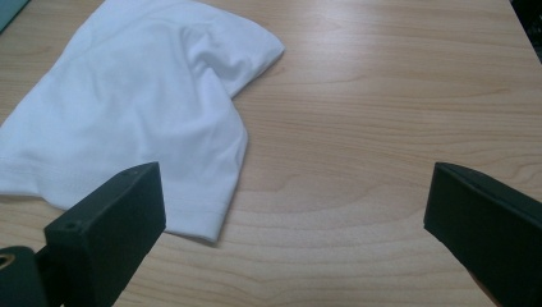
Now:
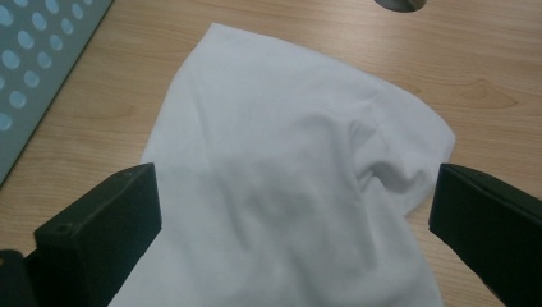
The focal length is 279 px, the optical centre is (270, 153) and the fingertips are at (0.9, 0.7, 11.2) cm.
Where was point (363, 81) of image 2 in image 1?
[207, 9]
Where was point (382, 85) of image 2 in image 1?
[222, 12]
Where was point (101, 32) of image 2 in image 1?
[33, 3]
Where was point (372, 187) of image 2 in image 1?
[205, 73]
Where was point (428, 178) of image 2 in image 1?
[249, 66]
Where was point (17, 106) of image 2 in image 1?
out of view
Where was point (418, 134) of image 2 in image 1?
[248, 42]
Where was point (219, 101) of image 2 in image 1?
[106, 31]
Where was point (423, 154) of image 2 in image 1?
[249, 53]
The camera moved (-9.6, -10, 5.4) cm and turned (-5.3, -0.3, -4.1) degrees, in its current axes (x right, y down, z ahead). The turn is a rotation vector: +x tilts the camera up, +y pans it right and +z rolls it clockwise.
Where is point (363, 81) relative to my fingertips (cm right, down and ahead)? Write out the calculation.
In image 1: (207, 9)
Lens distortion: small
Corrected for the turn = (207, 9) rotated by (5.3, 0.3, 4.1) degrees = (217, -30)
Shift in x = 217 - 363 = -146 px
Pixels from centre = 217 - 270 = -53 px
Depth = (focal length · move right - pixels from centre · move ahead) / shift = (279 · (-9.6) - (-53) · 5.4) / (-146) = (-2678.4 - (-286.2)) / (-146) = -2392.2 / (-146) = 16.4 cm
Right of the camera = (x - centre x) · depth / focal length = (363 - 270) · 16.4 / 279 = 5.5 cm
Down from the camera = (y - centre y) · depth / focal length = (81 - 153) · 16.4 / 279 = -4.2 cm
Offset = (right, down, depth) - fingertips = (5.5, -4.2, 16.4) - (0.9, 0.7, 11.2) = (4.6, -4.9, 5.2) cm
Between the fingers? no
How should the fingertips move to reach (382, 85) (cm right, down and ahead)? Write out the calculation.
In image 1: (222, 12)
Lens distortion: small
Corrected for the turn = (222, 12) rotated by (5.3, 0.3, 4.1) degrees = (233, -25)
Shift in x = 233 - 382 = -149 px
Pixels from centre = 233 - 270 = -37 px
Depth = (focal length · move right - pixels from centre · move ahead) / shift = (279 · (-9.6) - (-37) · 5.4) / (-149) = (-2678.4 - (-199.8)) / (-149) = -2478.6 / (-149) = 16.6 cm
Right of the camera = (x - centre x) · depth / focal length = (382 - 270) · 16.6 / 279 = 6.7 cm
Down from the camera = (y - centre y) · depth / focal length = (85 - 153) · 16.6 / 279 = -4.0 cm
Offset = (right, down, depth) - fingertips = (6.7, -4.0, 16.6) - (0.9, 0.7, 11.2) = (5.8, -4.7, 5.4) cm
Between the fingers? no
